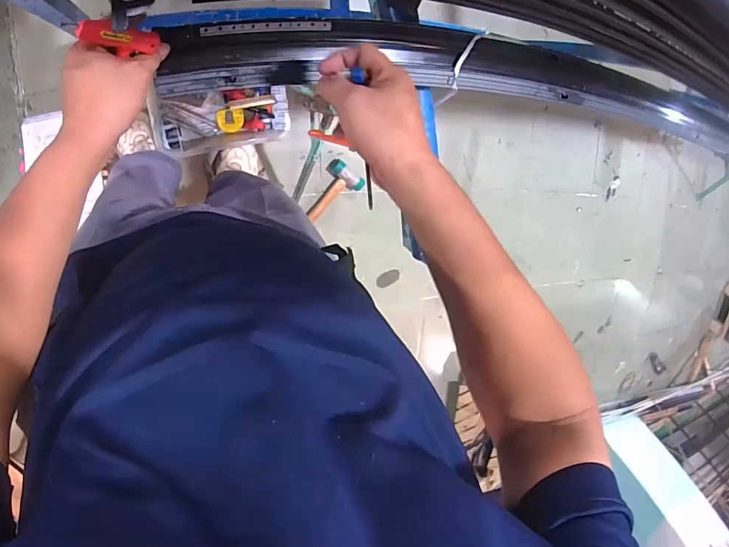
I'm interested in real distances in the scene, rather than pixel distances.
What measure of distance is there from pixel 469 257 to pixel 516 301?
0.049m

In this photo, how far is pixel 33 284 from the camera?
0.248 metres

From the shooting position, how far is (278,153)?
1269 millimetres

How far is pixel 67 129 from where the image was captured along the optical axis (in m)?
0.279

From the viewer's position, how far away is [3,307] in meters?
0.224

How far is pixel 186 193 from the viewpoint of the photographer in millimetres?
1168

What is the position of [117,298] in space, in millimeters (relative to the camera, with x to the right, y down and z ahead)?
(-151, 13, 252)

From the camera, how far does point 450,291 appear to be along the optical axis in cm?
36.7

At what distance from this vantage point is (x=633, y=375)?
2.671 metres

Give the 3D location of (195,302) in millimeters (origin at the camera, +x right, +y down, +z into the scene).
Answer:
(-88, 14, 228)

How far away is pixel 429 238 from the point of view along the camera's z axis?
362 millimetres

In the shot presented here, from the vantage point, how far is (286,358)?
0.708 ft

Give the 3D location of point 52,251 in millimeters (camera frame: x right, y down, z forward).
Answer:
(-215, -22, 267)
